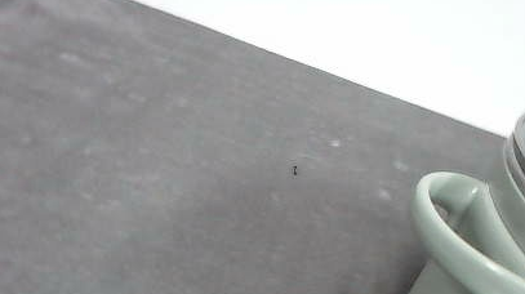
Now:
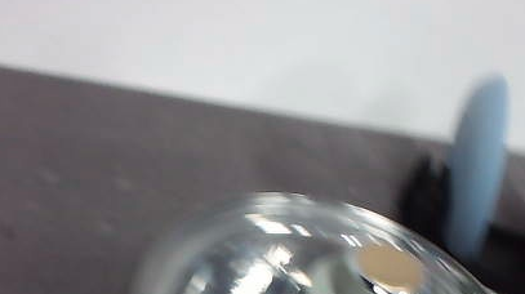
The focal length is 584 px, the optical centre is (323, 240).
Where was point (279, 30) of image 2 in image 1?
out of view
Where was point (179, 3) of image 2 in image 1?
[481, 18]
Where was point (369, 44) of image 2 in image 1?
out of view
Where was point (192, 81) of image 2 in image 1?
[470, 104]
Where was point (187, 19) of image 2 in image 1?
[484, 36]
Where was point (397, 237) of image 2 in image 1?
out of view
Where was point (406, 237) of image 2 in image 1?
out of view
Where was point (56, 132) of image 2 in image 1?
[340, 115]
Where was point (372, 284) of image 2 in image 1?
out of view
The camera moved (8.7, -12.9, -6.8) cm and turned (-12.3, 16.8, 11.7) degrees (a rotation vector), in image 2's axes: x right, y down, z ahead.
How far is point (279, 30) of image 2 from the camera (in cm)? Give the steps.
Same point in image 1: out of view, so can't triangulate
Estimated depth: about 74.0 cm
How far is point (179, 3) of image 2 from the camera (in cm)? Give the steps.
Same point in image 1: (481, 18)
Lens distortion: small
With the camera's turn undone = (481, 18) rotated by (12.3, -16.8, -11.7) degrees = (249, -146)
Shift in y = -146 - 3 = -149 px
Pixels from centre = -146 - 240 = -386 px
Depth = (focal length * move down - pixels from centre * move ahead) / shift = (584 * (-12.9) - (-386) * (-6.8)) / (-149) = (-7533.6 - 2624.8) / (-149) = -10158.4 / (-149) = 68.2 cm
